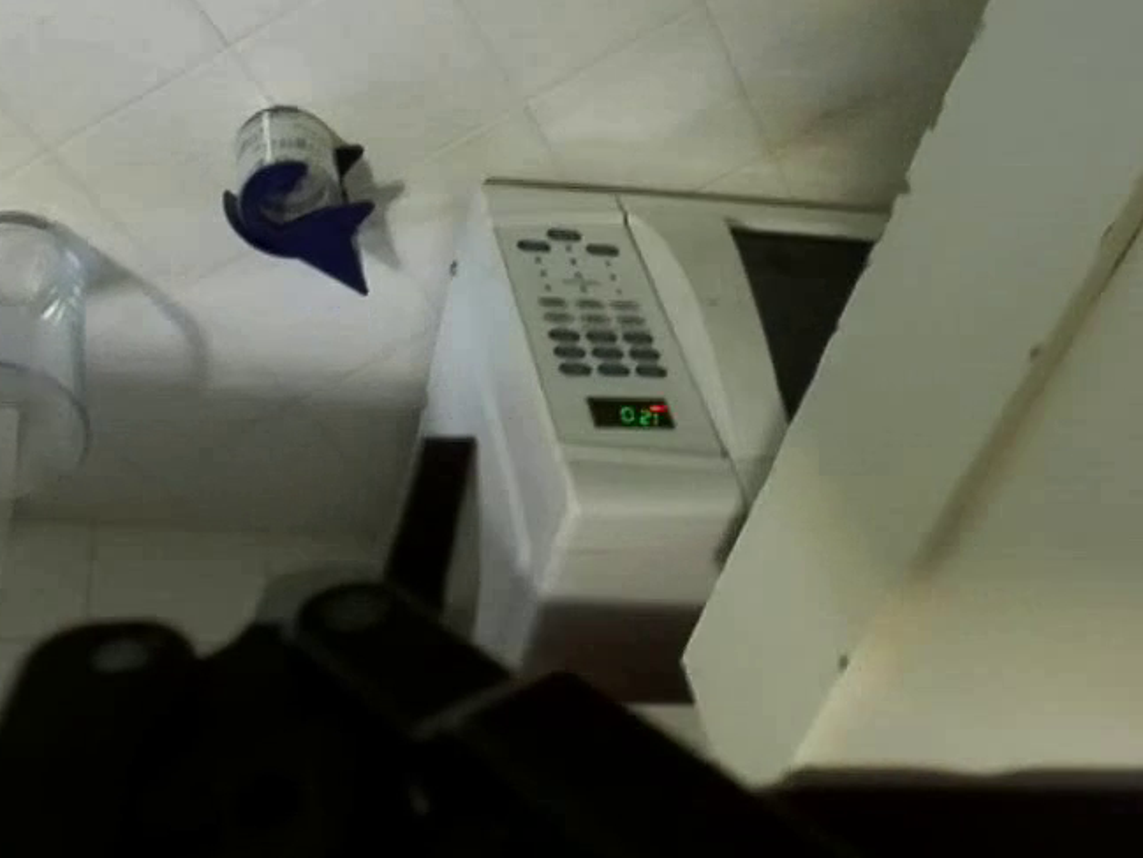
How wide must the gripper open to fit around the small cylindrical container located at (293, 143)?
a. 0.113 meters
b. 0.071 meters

b

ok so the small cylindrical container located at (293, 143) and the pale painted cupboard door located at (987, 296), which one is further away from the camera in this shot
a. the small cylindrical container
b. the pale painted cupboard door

a

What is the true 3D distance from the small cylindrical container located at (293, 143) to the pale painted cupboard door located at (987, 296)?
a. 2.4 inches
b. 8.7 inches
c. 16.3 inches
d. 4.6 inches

c

